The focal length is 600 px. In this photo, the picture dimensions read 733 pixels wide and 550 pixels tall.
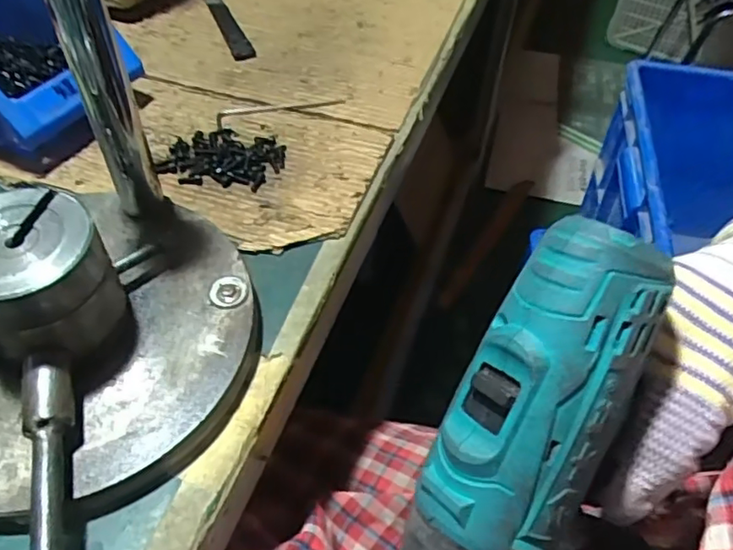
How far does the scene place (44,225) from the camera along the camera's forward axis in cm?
27.2

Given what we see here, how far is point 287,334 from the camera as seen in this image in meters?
0.330

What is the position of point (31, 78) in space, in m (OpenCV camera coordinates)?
(-0.241, -0.141, 0.434)

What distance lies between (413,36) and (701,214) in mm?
601

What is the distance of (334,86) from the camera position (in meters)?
0.498

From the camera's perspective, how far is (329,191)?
0.407 metres

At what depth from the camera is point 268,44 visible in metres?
0.548

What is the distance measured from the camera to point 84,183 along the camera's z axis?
40.5 cm

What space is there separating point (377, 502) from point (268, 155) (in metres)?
0.246

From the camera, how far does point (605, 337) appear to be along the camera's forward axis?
0.187m

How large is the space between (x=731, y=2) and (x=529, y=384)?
1.579 meters

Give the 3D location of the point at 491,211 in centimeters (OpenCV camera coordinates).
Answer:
(29.3, -14.9, 141.9)

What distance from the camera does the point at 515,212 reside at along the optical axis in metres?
1.463

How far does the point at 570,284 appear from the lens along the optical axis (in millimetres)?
192

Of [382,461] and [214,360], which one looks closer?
[214,360]

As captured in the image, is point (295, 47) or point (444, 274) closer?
point (295, 47)

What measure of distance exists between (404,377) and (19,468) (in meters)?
0.943

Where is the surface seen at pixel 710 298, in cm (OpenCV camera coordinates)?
(12.9, 0.9, 22.5)

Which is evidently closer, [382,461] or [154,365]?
[154,365]

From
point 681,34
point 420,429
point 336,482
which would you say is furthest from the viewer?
point 681,34

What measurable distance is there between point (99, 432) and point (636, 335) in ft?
0.753

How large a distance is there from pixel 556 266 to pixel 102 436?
21.2cm

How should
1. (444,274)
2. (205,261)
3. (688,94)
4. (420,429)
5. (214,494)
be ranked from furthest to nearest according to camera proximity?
(444,274)
(688,94)
(420,429)
(205,261)
(214,494)
